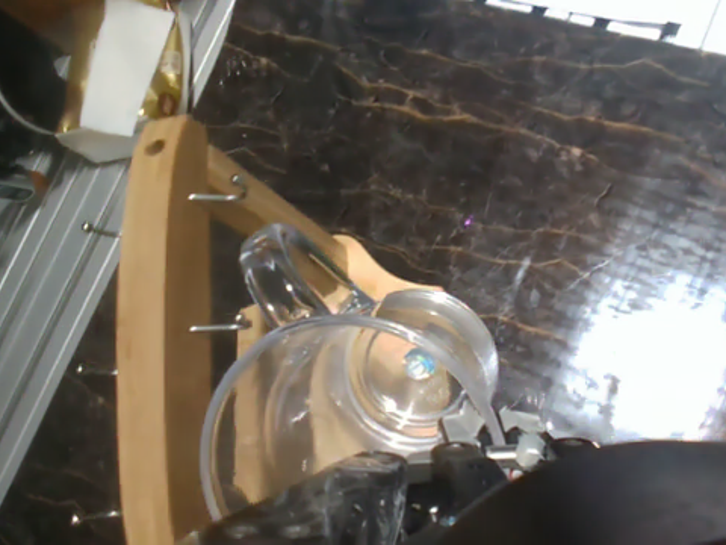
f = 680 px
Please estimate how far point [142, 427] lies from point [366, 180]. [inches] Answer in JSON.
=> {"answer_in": 11.2}
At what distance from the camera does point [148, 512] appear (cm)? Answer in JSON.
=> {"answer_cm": 25.2}
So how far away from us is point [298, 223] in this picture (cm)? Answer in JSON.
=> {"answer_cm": 39.3}
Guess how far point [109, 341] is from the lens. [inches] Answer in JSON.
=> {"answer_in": 21.1}
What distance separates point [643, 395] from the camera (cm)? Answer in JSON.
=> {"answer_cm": 40.5}
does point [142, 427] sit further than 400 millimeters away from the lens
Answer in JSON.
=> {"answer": false}
